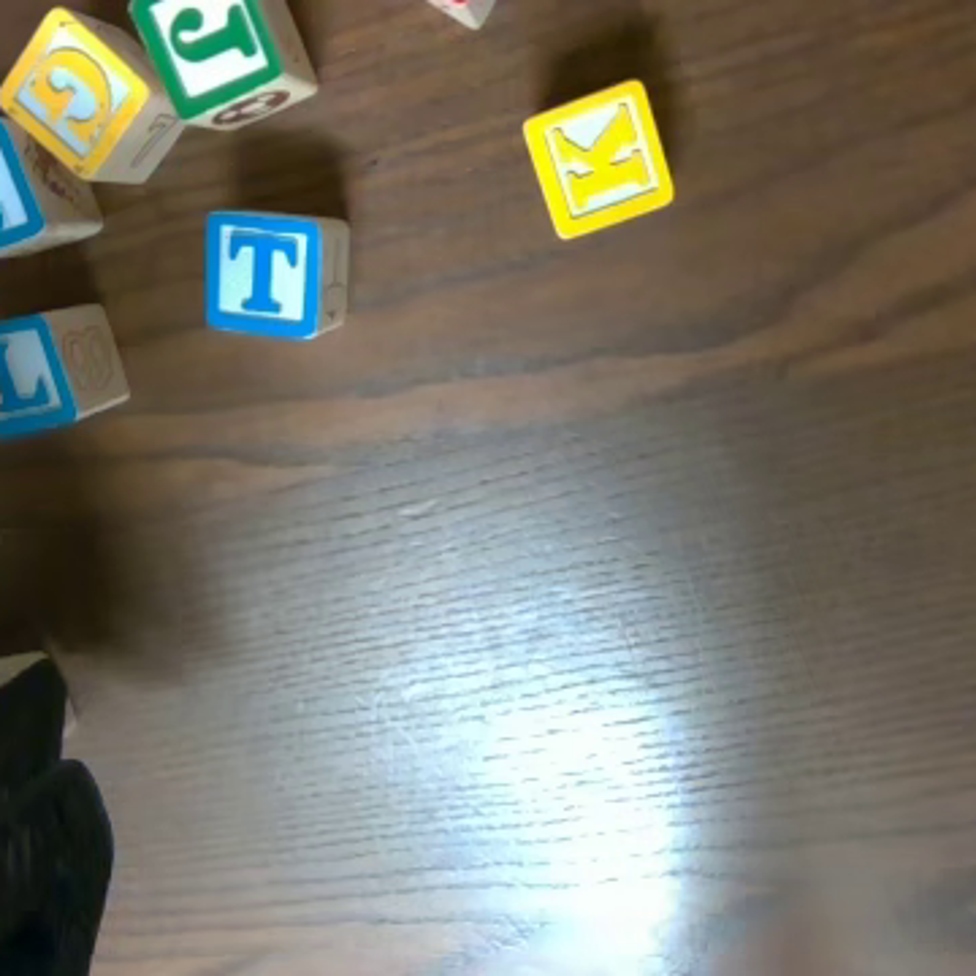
**Does the width of the block at (597,153) exceed 4.6 cm? Write 1 for yes and 0 for no.**
0

**Find the depth of the block at (597,153). A rough figure will do.**
21 cm

